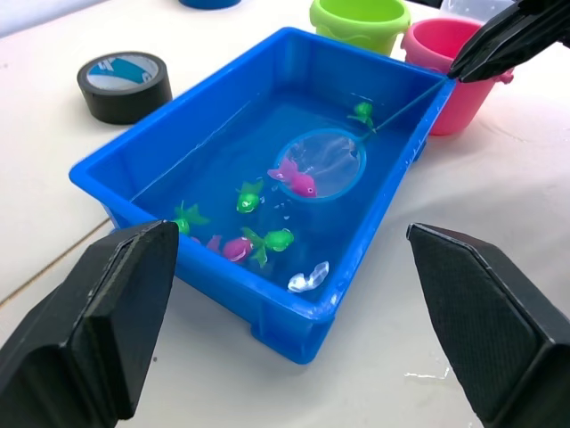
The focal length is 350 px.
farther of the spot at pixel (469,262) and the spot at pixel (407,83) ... spot at pixel (407,83)
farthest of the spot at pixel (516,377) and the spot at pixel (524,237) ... spot at pixel (524,237)
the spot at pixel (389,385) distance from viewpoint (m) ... 0.221
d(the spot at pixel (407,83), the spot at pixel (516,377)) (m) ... 0.333
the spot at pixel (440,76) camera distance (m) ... 0.324
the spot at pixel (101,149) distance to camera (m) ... 0.242
